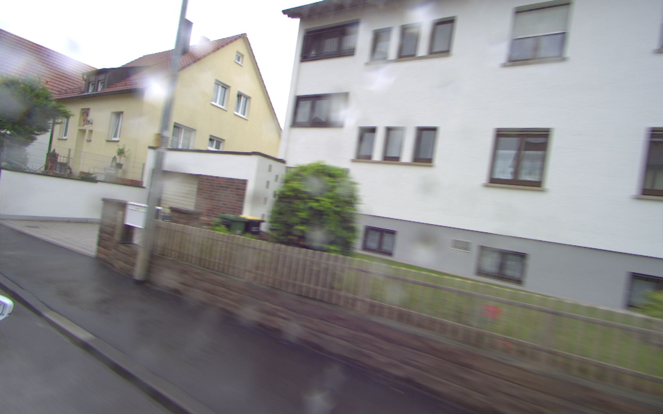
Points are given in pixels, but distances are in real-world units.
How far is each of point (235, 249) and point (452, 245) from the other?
5197 millimetres

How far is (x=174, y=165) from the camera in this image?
1249 cm

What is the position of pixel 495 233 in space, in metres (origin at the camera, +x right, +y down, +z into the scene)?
(3.61, 0.36, 7.57)

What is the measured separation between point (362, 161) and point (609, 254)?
579cm

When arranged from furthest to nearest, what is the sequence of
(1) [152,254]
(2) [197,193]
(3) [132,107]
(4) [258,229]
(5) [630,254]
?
(3) [132,107], (2) [197,193], (4) [258,229], (5) [630,254], (1) [152,254]

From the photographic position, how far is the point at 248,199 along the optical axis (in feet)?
33.3

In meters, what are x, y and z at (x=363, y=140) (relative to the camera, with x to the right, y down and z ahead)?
(0.89, -2.14, 10.03)

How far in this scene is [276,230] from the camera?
4299mm

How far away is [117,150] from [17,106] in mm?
5261

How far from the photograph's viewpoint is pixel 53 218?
35.7 feet

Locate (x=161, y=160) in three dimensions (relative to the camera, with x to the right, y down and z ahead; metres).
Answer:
(-2.63, -0.83, 5.21)

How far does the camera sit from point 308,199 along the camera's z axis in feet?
13.4

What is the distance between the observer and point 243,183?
10.5 metres

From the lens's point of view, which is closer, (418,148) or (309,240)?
(309,240)

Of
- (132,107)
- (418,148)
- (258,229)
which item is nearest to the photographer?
(418,148)

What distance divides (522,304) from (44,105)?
547 inches

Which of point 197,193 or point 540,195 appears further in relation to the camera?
point 197,193

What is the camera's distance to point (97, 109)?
16964 millimetres

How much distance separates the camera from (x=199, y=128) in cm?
1710

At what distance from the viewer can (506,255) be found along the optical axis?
7556mm

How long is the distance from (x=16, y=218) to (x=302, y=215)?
10931mm

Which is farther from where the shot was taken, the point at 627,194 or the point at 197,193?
the point at 197,193

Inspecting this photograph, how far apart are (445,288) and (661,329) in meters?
2.40
